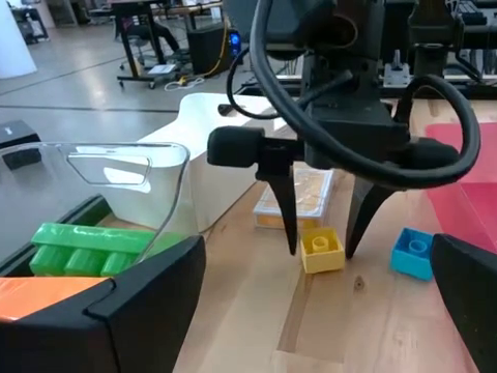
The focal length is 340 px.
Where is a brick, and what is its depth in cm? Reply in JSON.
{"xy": [320, 250], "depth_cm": 26.6}
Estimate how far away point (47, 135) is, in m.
2.89
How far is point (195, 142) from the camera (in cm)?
42.9
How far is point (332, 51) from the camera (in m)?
0.22
